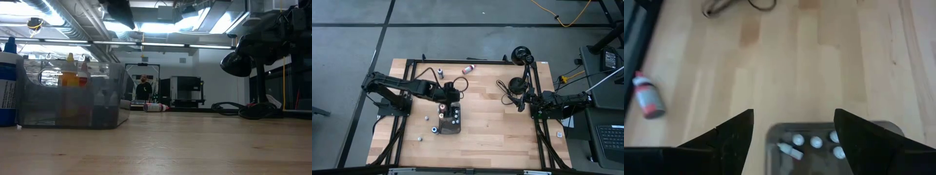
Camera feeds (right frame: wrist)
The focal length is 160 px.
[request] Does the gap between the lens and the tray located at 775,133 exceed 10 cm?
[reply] yep
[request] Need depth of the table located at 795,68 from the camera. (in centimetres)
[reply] 35.1 cm
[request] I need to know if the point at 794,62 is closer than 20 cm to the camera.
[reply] nope
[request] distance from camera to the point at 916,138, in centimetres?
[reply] 28.8 cm
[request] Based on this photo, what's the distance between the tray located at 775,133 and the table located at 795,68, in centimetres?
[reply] 14.5 cm
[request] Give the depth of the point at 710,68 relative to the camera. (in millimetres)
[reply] 371 mm
